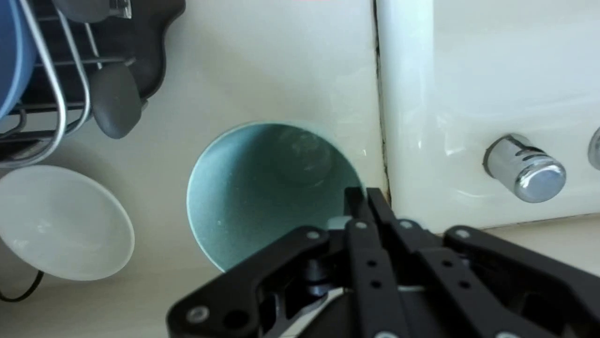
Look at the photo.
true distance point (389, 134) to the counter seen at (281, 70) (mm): 118
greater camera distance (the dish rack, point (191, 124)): point (191, 124)
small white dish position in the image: (66, 223)
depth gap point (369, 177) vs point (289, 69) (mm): 50
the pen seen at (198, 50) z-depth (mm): Not in view.
